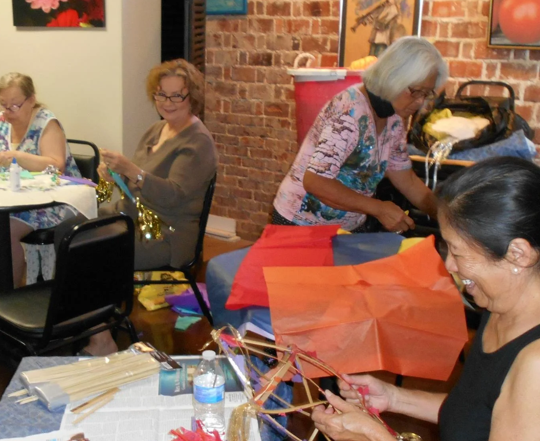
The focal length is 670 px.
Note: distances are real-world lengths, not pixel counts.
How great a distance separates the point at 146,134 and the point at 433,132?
1.50 m

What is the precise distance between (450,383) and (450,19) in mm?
2116

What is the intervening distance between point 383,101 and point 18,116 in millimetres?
2002

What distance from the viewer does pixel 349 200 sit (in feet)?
7.60

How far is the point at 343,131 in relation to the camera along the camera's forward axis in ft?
7.72

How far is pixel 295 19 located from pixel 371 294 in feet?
10.4

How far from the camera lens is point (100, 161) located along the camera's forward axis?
384 cm

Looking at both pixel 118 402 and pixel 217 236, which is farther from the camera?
pixel 217 236

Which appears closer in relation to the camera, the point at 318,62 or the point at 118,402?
the point at 118,402

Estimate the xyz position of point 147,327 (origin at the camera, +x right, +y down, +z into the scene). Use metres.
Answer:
(-0.64, 0.56, 3.49)

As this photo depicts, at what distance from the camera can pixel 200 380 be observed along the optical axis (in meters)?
1.35

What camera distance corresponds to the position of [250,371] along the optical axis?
1550 millimetres

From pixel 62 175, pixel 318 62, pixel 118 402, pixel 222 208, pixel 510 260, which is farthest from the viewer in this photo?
pixel 222 208

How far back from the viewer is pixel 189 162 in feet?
10.4

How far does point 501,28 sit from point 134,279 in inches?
95.2

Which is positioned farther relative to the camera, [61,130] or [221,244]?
[221,244]

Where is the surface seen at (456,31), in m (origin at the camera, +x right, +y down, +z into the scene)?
(1.08, -1.09, 3.94)

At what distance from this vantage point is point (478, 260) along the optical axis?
3.97ft

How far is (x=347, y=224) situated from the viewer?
251cm

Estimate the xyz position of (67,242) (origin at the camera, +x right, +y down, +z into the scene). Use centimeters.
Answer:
(-65, 7, 217)

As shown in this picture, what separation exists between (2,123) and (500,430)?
10.4ft

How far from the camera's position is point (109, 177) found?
3.21 m

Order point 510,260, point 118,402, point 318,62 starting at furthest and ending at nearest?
point 318,62 → point 118,402 → point 510,260
